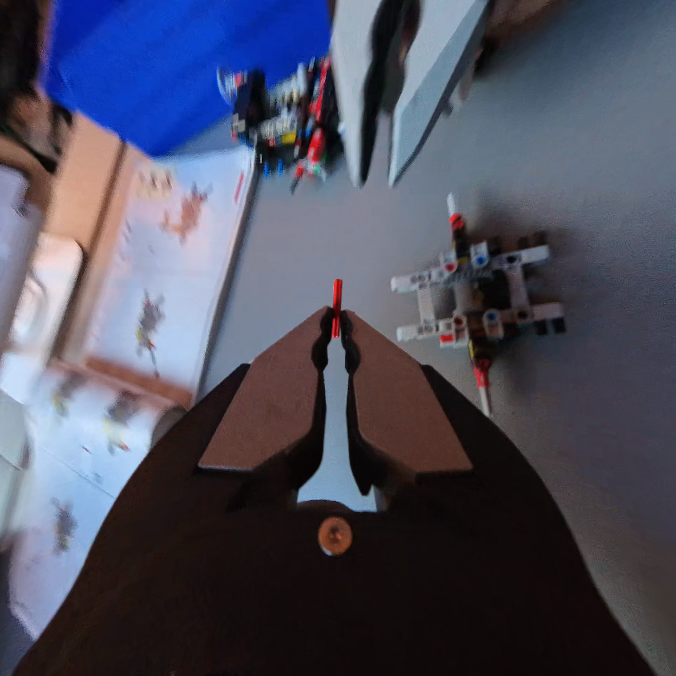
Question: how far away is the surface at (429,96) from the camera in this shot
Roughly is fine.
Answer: Approximately 12 cm.

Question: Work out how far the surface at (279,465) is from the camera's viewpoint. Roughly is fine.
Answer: Approximately 7 cm.

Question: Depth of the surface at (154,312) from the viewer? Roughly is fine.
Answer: Approximately 29 cm.

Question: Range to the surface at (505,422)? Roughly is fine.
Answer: Approximately 16 cm.

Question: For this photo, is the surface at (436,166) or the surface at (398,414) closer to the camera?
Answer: The surface at (398,414).

